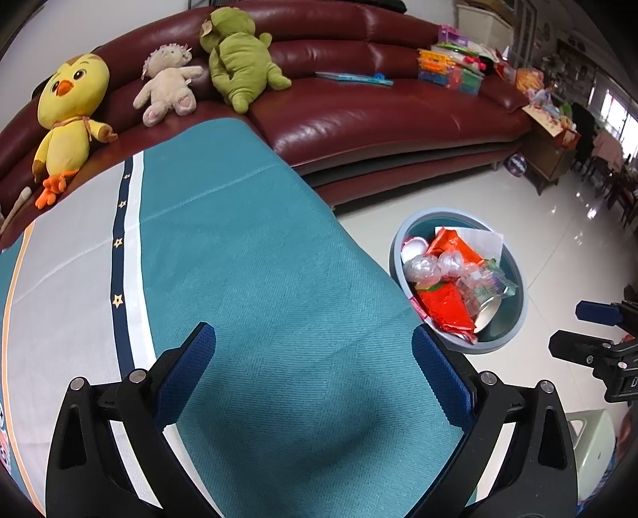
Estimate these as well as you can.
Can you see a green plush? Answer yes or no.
Yes.
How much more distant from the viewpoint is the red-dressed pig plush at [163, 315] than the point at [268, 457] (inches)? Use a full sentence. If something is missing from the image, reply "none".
none
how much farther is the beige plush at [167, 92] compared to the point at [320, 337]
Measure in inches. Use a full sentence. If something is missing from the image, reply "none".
From the camera, the beige plush at [167, 92] is more distant than the point at [320, 337] by 15.8 inches.
